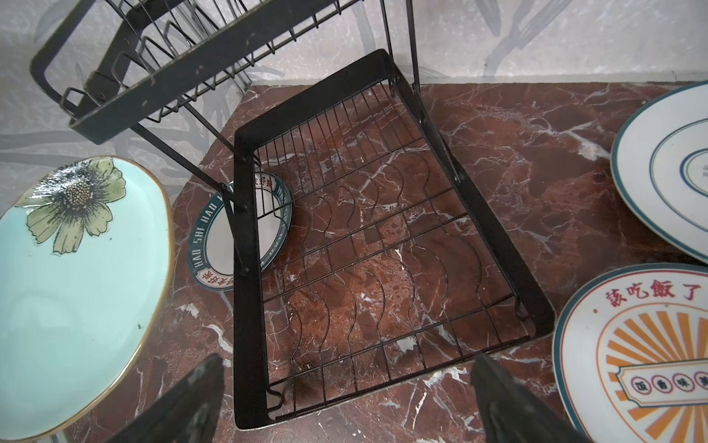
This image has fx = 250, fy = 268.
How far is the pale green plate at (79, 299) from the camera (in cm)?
19.9
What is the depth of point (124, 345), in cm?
18.3
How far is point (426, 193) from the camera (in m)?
0.338
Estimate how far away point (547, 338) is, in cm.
23.2
